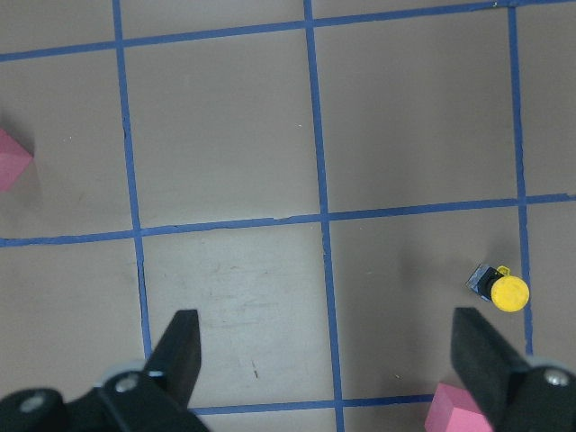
the pink cube at x=454, y=413 side relative to gripper (left/right):
right
gripper approach offset of the pink cube at x=454, y=413:
264 mm
Image-frame vertical shift to point the gripper at the pink cube at x=454, y=413:
down
